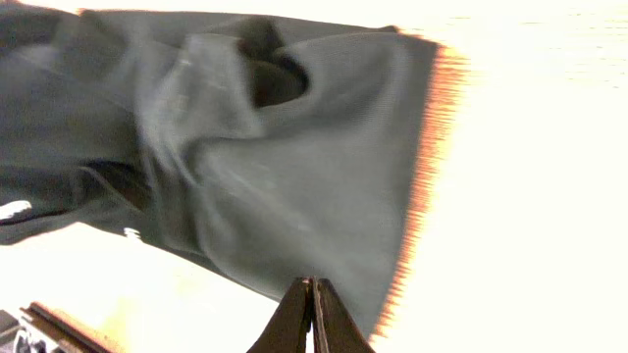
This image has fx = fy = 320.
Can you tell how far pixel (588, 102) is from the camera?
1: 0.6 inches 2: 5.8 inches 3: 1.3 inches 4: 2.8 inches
2
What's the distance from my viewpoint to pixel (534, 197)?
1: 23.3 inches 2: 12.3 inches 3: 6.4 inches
3
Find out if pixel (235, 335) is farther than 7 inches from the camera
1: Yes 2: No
1
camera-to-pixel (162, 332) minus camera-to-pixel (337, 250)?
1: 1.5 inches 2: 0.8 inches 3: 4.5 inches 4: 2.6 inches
3
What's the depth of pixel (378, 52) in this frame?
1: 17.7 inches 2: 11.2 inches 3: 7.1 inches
3
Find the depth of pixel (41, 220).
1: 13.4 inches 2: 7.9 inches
1
